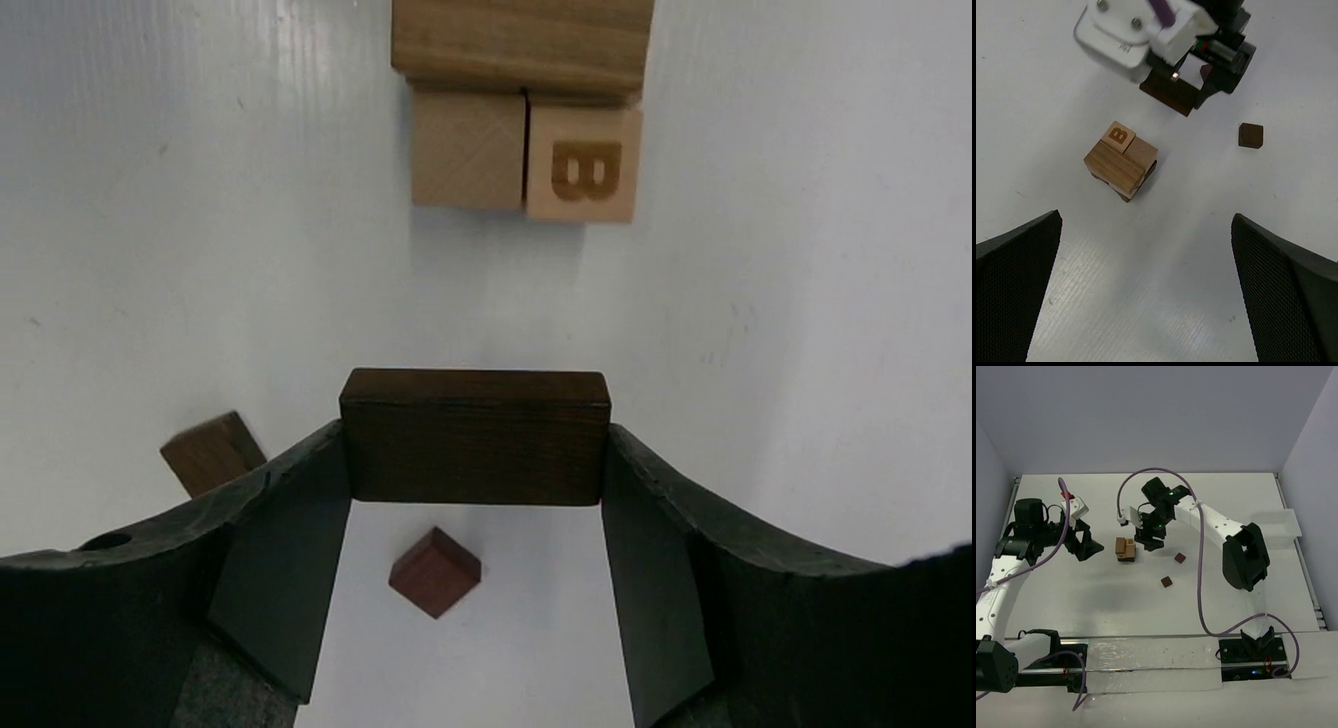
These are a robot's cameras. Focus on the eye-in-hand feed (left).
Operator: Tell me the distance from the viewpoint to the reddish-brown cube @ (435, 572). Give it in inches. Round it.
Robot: approximately 10 inches
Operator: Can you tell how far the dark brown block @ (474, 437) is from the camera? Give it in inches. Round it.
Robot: approximately 5 inches
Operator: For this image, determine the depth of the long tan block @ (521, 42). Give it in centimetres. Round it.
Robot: approximately 14 centimetres
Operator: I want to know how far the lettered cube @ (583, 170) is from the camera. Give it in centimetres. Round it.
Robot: approximately 16 centimetres
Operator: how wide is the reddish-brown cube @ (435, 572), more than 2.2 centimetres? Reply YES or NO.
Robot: YES
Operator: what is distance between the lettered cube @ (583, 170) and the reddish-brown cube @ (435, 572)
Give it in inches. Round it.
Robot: approximately 7 inches
